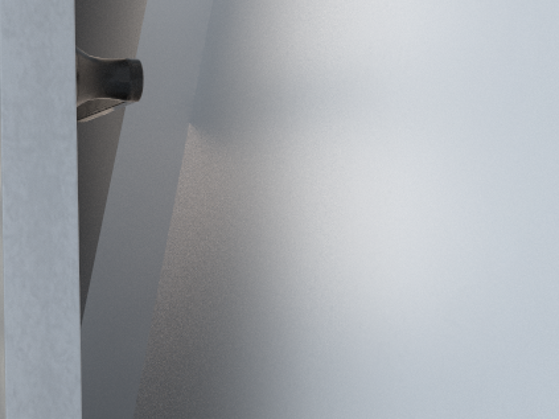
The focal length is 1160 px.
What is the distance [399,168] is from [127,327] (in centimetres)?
49

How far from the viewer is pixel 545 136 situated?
494 mm

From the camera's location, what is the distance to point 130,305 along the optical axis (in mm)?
1045

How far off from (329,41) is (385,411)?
223 mm

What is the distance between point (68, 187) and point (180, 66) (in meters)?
0.26

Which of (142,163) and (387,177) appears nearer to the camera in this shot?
(387,177)

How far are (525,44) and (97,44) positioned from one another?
55 cm

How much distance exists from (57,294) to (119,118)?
11.0 inches

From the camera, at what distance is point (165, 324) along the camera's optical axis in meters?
1.03

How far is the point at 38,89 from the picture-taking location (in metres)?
0.69

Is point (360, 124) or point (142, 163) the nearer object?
point (360, 124)

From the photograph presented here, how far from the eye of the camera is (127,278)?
1.02 meters

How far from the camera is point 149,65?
914mm

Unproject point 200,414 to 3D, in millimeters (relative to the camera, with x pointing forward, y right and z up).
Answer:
(941, -61, -161)

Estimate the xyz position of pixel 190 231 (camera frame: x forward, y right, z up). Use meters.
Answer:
(0.96, -0.07, -0.02)

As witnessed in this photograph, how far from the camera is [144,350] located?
1084mm

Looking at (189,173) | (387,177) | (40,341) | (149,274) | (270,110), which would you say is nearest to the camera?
(387,177)

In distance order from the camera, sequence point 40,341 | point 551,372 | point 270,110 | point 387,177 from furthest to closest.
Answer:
1. point 270,110
2. point 40,341
3. point 387,177
4. point 551,372

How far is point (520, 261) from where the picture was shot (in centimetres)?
51

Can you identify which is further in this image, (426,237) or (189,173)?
(189,173)

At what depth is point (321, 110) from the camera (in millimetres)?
717

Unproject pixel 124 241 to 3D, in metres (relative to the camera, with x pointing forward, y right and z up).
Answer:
(1.00, -0.12, -0.03)

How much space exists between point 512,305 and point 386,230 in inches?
5.1
